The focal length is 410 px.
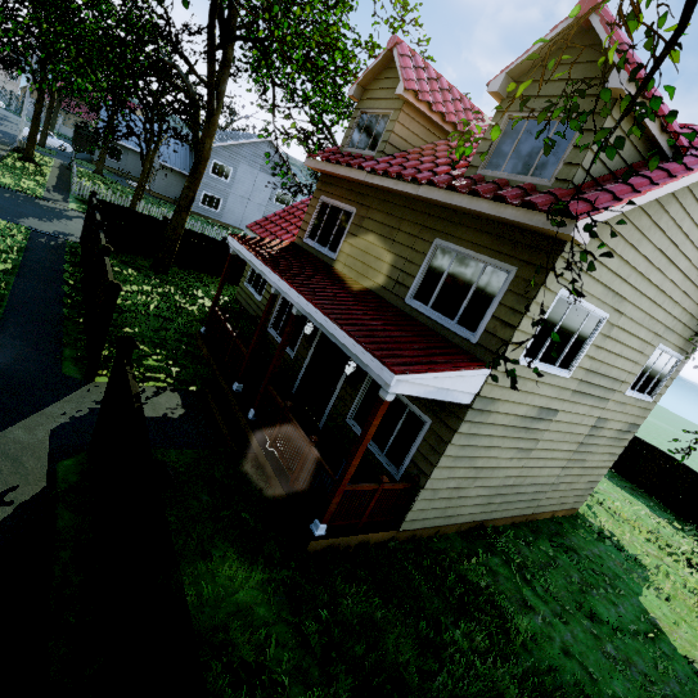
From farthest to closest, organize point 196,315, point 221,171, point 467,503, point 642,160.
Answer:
point 221,171
point 196,315
point 467,503
point 642,160

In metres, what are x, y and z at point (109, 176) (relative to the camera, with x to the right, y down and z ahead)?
(-23.72, -17.08, 39.55)

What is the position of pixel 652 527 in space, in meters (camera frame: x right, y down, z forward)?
(10.41, 6.15, 14.75)

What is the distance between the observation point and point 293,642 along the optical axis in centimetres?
518

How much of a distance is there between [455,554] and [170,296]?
1256cm

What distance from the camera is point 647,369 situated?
1046 centimetres

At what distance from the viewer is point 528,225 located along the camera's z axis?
640 centimetres

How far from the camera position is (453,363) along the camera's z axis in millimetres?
6608

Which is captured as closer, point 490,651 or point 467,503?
point 490,651

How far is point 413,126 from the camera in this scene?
1018cm

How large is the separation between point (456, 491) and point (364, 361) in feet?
12.5

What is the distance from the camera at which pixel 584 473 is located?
1152 centimetres

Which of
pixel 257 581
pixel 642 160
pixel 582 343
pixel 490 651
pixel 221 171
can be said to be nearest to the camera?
pixel 257 581

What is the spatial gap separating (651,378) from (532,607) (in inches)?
258

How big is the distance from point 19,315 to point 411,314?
9413 mm

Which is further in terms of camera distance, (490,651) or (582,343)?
(582,343)

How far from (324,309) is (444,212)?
124 inches

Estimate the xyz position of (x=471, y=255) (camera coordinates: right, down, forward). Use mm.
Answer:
(2209, -1703, 7591)

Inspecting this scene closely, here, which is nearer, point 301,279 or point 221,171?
point 301,279

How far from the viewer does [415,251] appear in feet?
28.4

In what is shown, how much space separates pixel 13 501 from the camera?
17.6ft

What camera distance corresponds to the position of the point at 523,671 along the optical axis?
642 centimetres

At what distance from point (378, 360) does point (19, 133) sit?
1582 inches
